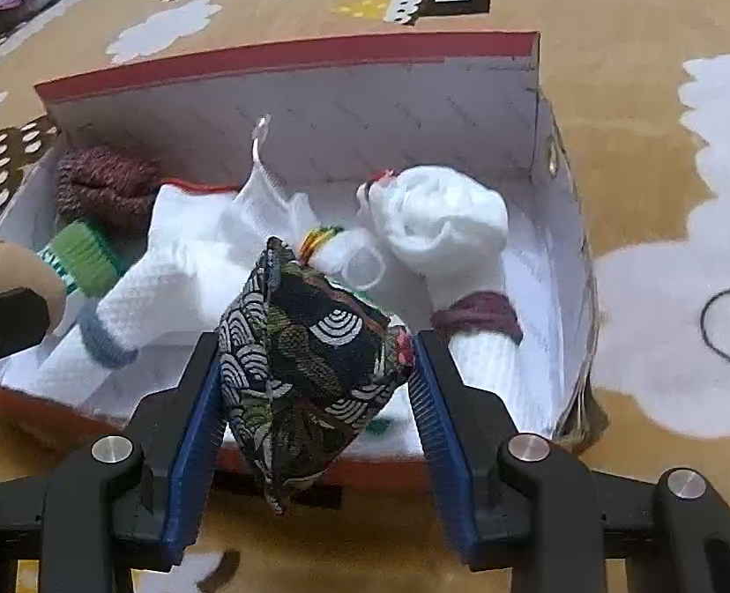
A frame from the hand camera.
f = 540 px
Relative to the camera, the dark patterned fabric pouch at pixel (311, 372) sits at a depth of 97 millimeters.
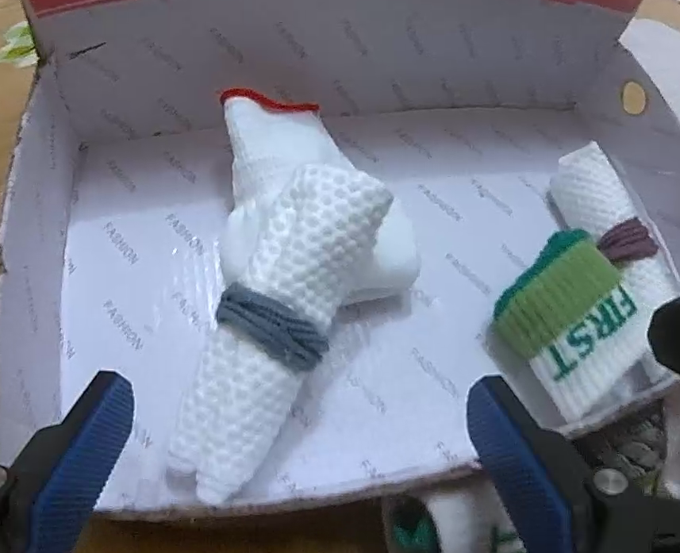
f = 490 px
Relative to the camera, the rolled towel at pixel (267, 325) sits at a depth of 127 millimeters.
